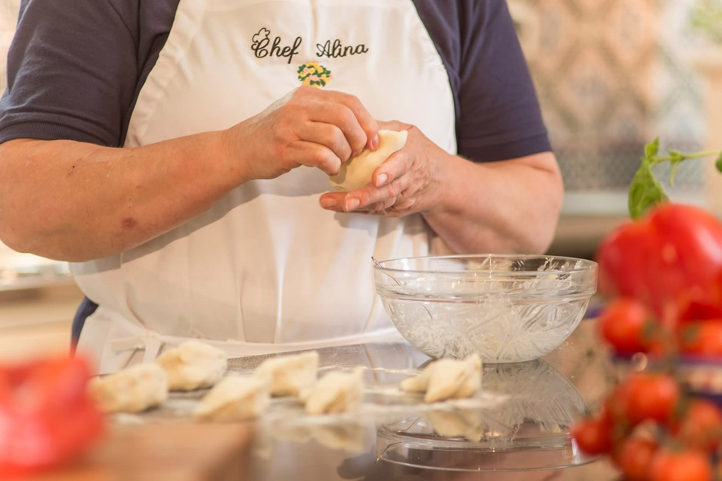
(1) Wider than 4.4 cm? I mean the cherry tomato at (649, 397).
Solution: No
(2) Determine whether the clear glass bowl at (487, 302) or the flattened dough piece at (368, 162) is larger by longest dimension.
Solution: The clear glass bowl
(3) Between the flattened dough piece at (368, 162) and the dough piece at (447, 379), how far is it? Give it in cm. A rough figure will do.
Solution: 39 cm
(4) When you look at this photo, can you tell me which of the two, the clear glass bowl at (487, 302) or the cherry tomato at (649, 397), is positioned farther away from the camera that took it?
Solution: The clear glass bowl
